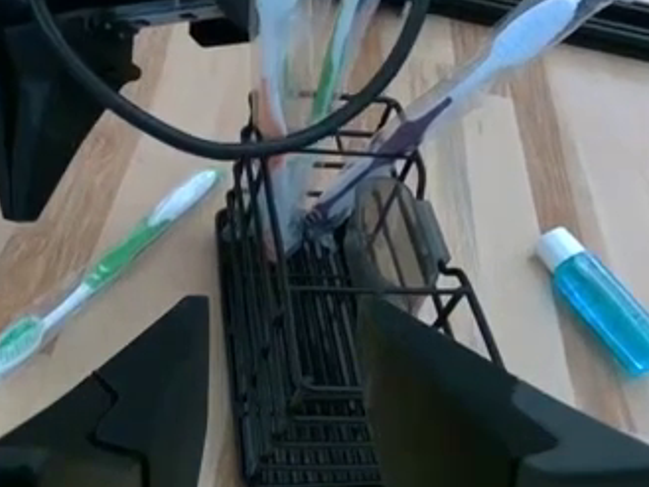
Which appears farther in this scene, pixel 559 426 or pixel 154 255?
pixel 154 255

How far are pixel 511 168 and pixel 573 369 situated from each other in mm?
156

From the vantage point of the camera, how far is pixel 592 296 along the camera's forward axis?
1.265ft

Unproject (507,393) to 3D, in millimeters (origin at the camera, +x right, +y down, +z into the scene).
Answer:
(20, 16, 75)

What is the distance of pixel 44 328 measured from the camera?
295 mm

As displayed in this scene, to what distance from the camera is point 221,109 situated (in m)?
0.436

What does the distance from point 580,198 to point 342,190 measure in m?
0.214

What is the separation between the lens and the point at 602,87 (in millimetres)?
570

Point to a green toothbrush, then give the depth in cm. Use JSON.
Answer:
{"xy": [93, 282], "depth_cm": 31.9}

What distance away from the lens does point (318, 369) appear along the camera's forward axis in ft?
1.033

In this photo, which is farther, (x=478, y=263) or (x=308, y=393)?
(x=478, y=263)

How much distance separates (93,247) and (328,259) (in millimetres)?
129

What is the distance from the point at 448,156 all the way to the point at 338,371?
0.672 ft

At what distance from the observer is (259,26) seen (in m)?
0.237

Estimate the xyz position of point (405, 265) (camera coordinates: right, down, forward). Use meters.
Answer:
(0.033, 0.009, 0.286)

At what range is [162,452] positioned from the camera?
0.064 m

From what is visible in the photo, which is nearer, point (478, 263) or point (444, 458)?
point (444, 458)

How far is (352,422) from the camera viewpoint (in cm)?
29.9

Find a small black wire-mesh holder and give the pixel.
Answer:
[312, 371]
